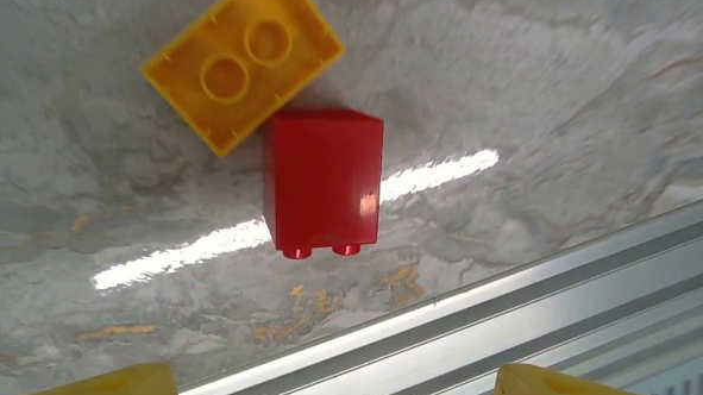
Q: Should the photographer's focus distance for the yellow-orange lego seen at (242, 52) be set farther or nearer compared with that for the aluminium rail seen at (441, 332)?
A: nearer
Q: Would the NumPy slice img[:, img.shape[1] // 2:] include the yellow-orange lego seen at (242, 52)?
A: no
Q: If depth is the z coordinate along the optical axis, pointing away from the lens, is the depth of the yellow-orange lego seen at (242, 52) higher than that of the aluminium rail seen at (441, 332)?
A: no
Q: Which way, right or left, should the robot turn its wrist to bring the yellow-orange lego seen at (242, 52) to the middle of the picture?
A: left
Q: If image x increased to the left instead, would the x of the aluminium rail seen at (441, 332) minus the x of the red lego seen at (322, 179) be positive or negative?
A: negative
